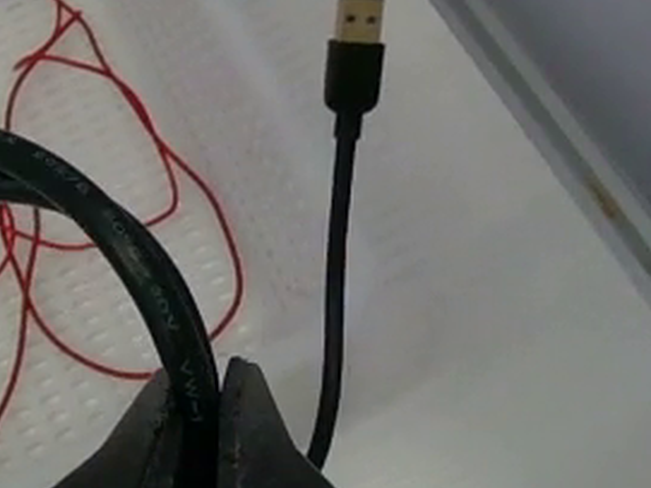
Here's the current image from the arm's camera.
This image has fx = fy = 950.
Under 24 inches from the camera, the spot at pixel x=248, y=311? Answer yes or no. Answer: yes
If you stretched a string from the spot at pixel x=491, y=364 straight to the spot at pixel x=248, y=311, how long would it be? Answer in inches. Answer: It comes to 4.6 inches.
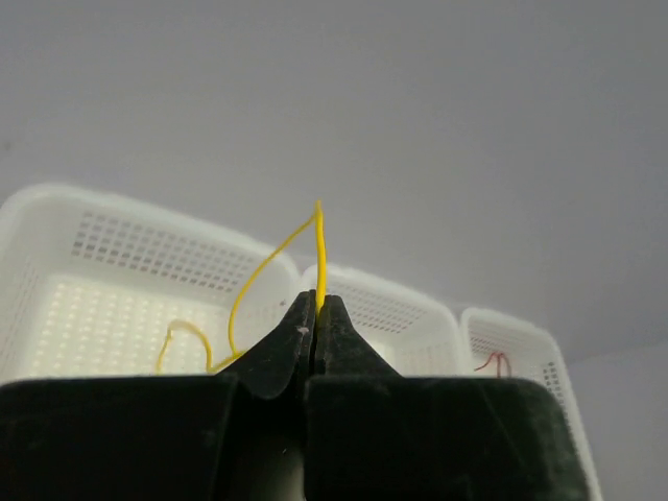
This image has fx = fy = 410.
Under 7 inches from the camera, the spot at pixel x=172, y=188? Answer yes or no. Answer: no
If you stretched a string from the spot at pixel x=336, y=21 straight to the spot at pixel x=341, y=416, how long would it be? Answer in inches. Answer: It comes to 9.6 inches.
